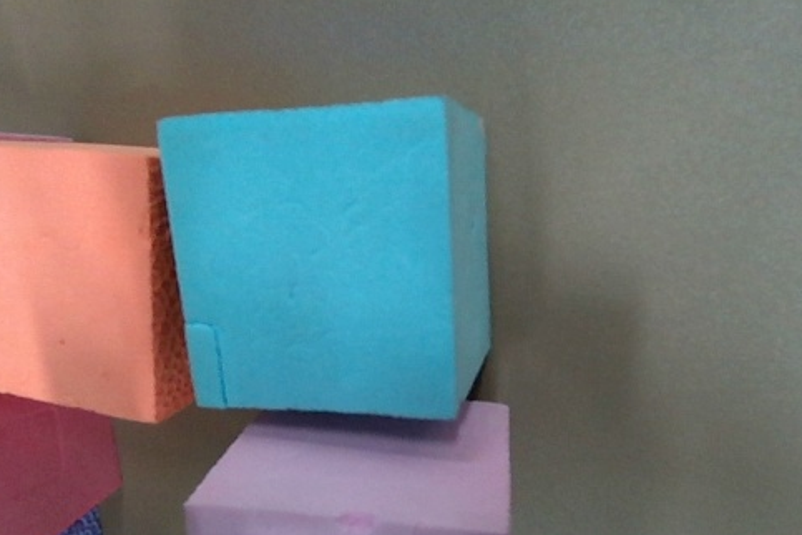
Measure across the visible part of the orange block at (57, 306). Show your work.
Real span: about 5.9 cm
Endpoints: (36, 142), (71, 406)
Span in pixels = sqrt((71 - 36)^2 + (406 - 142)^2) = 266 px
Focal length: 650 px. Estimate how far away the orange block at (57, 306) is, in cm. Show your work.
Distance from the camera = focal length * real span / span in pixels = 650 * 5.9 / 266 = 14.4 cm
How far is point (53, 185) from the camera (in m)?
0.136
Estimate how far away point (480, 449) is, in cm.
14.2
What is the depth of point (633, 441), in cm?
18.0
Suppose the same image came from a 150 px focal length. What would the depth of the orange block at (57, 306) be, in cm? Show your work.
Distance from the camera = focal length * real span / span in pixels = 150 * 5.9 / 266 = 3.3 cm
